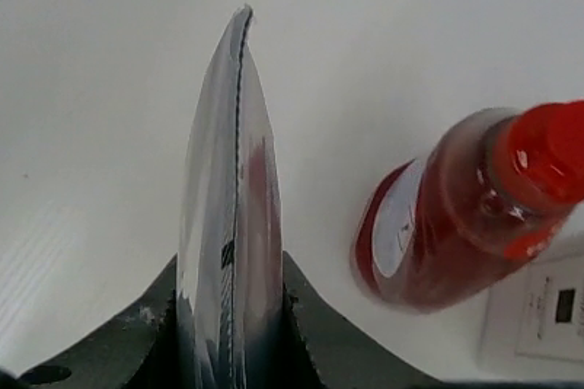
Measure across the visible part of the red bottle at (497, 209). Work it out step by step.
True size ≈ 5.0 cm
Edge pixels: (445, 137), (532, 256)
Size in pixels = √((532 - 445)² + (256 - 137)²) = 147 px
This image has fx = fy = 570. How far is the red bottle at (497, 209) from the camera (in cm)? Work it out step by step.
Distance from the camera = focal length × true size / size in pixels = 570 × 5.0 / 147 = 19.4 cm
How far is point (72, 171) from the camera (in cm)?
35.7
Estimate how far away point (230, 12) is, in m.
0.378
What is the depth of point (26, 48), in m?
0.376
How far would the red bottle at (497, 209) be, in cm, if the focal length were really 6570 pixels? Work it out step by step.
Distance from the camera = focal length × true size / size in pixels = 6570 × 5.0 / 147 = 223.5 cm
